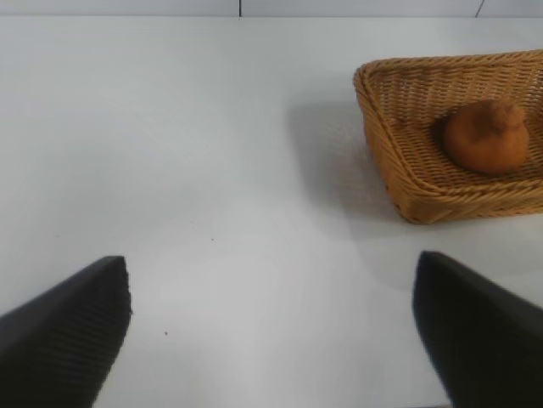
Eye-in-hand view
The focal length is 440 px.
Input: what depth is pixel x=296, y=364 at
Output: Depth: 13.9 inches.
Input: What's the camera's distance to pixel x=488, y=322?
Output: Depth: 3.4 inches.
Input: please estimate depth for pixel x=172, y=321
Output: Around 14.6 inches.
